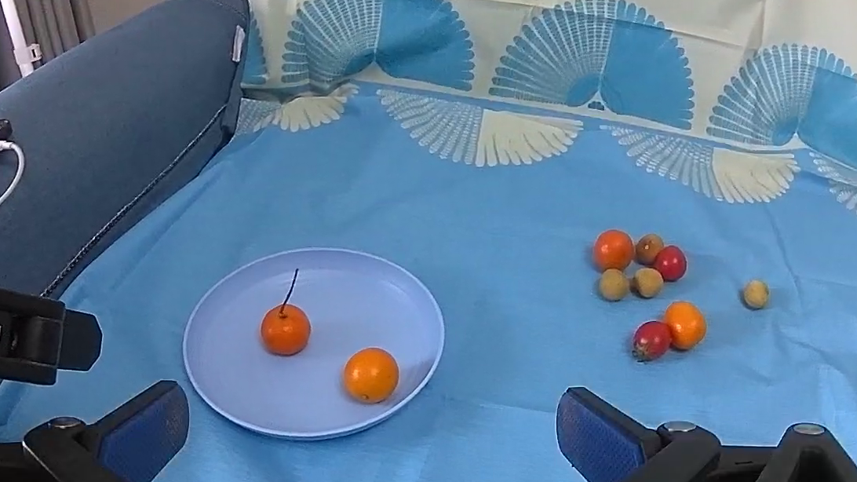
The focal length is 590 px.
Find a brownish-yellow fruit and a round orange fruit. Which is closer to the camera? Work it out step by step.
Brownish-yellow fruit: pixel (647, 247), depth ≈ 48.2 cm
Round orange fruit: pixel (373, 371), depth ≈ 37.8 cm
Compare the depths: 37.8 < 48.2
Closer: round orange fruit
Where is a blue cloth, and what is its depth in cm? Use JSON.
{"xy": [290, 180], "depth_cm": 61.4}
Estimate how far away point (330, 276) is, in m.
0.483
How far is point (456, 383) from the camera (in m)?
0.401
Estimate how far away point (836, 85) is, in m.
0.555
